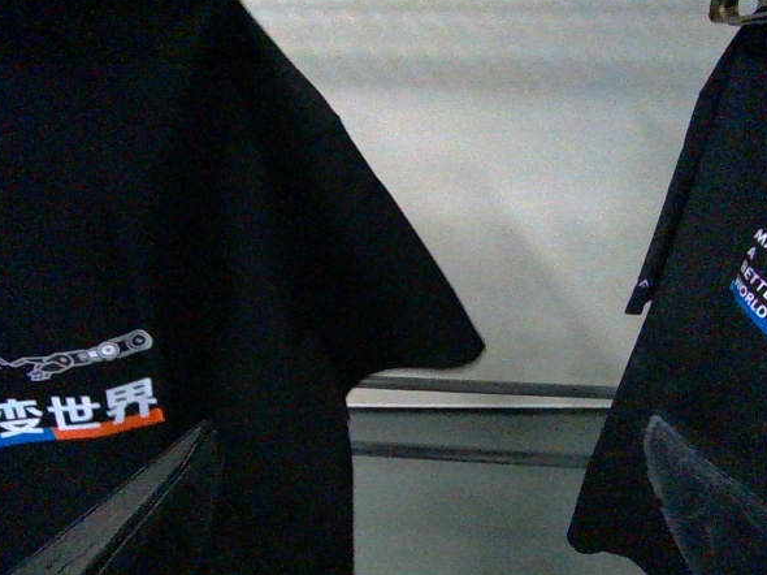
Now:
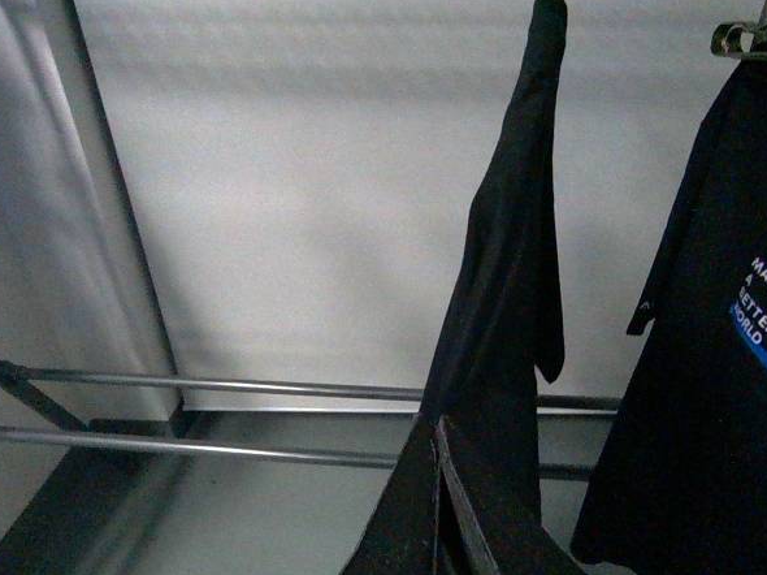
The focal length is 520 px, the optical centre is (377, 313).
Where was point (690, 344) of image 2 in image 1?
[692, 323]
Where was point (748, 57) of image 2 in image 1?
[747, 22]
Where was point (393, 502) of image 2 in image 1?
on the gripper
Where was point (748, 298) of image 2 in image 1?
[751, 272]
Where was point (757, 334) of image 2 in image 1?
[762, 308]
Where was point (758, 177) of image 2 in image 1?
[759, 145]
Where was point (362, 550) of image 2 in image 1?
on the gripper
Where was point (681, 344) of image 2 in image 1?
[683, 323]
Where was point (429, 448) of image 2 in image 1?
on the gripper
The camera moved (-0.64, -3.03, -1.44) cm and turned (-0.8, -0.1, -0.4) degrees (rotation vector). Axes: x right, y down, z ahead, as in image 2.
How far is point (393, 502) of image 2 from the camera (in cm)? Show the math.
Match in image 1: it moves with the camera, so can't triangulate
Depth by eye ≈ 7.4 cm
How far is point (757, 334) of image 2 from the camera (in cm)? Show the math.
Match in image 1: (762, 308)
Lens distortion: small
Corrected for the turn = (762, 308) rotated by (0.8, 0.1, 0.4) degrees = (764, 303)
Disparity in y = 303 − 334 = -31 px
Pixels from centre = 303 − 313 = -10 px
Depth = (focal length × move down − pixels from centre × move ahead) / disparity = (520 × (-3.03) − (-10) × (-1.44)) / (-31) = (-1575.6 − 14.4) / (-31) = -1590 / (-31) = 51.3 cm
